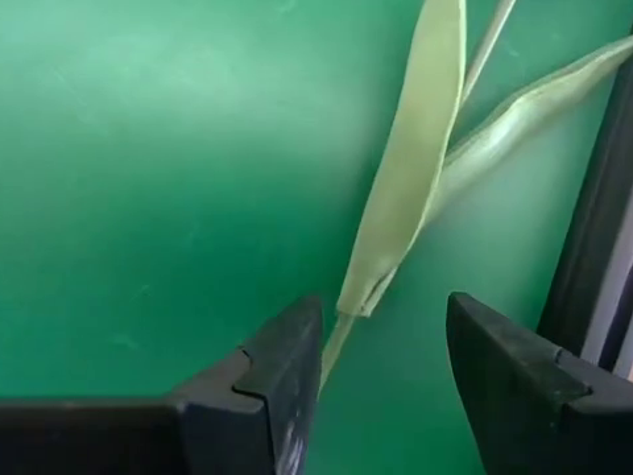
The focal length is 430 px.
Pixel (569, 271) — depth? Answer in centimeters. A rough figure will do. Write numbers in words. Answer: Twelve centimetres
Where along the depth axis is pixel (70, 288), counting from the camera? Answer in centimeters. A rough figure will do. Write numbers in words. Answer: Eleven centimetres
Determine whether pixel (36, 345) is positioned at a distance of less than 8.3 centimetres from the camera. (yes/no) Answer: No
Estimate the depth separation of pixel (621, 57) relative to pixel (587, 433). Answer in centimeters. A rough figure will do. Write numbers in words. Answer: Six centimetres
